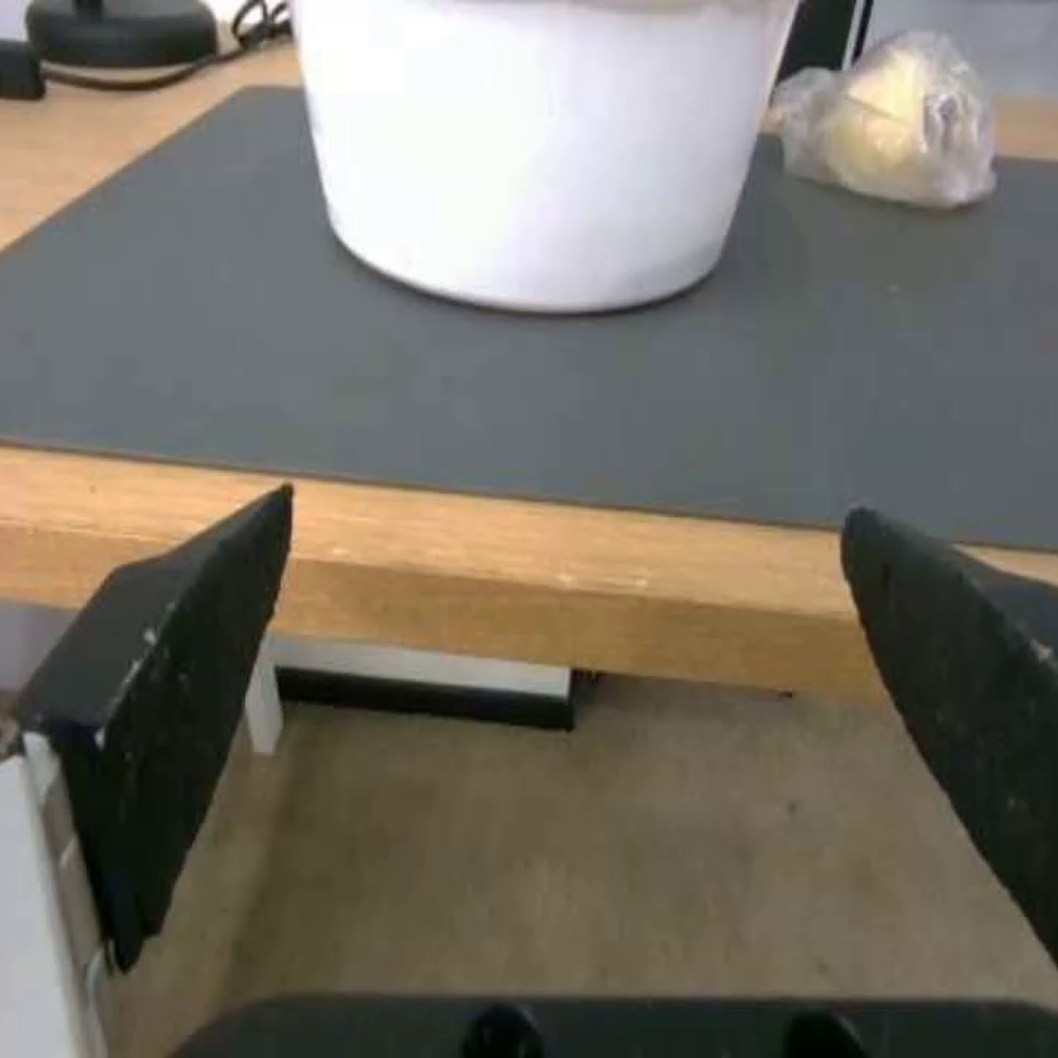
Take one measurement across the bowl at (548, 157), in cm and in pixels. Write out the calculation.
Actual span: about 17.4 cm
Edges: (316, 157), (751, 157)
Span in the image = 751 - 316 = 435 px
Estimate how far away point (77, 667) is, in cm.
8.1
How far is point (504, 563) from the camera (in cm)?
18.2
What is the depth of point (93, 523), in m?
0.179
